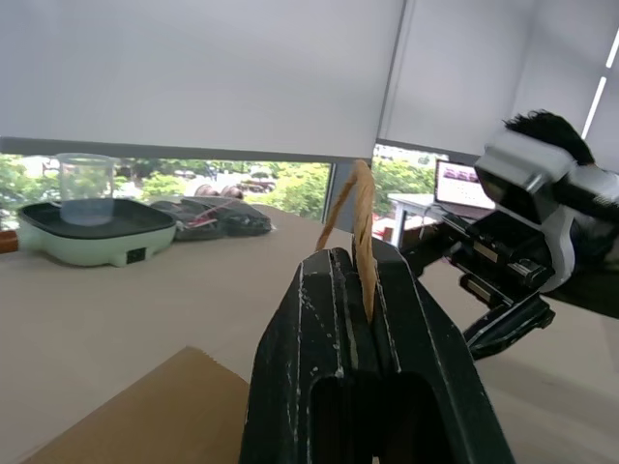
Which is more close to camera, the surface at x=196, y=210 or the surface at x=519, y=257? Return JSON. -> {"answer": "surface at x=519, y=257"}
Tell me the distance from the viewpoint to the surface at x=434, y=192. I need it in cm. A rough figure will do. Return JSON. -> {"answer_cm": 160}
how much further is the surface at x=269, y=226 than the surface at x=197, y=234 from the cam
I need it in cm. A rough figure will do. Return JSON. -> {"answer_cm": 11}
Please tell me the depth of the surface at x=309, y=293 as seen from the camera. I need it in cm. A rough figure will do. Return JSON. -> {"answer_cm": 7}
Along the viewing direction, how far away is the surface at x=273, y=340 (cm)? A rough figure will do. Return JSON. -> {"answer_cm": 6}
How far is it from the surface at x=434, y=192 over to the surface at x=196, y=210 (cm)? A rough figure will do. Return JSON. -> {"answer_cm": 121}
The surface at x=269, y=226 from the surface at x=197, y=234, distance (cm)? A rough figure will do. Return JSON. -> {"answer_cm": 15}
